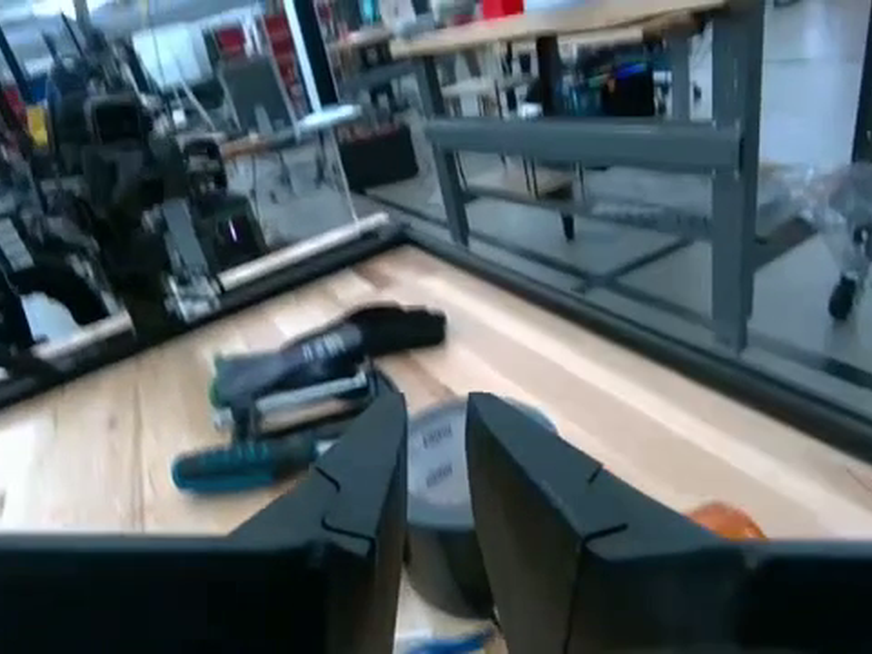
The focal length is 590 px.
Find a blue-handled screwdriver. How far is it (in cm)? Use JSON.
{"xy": [242, 465], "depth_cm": 45.0}
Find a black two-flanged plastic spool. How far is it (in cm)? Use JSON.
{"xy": [444, 556], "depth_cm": 29.8}
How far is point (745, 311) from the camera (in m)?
1.400
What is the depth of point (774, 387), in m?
0.391
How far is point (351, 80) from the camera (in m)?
5.747
